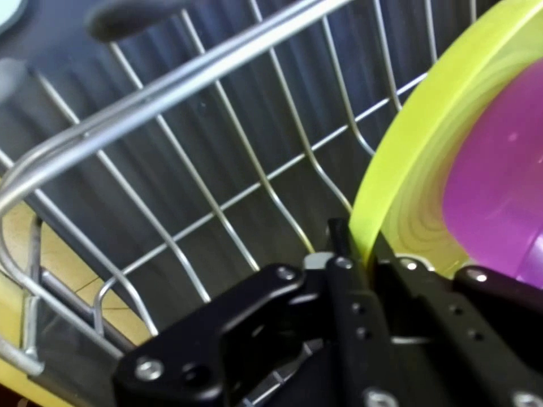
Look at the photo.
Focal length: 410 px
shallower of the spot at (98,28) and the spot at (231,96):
spot at (98,28)
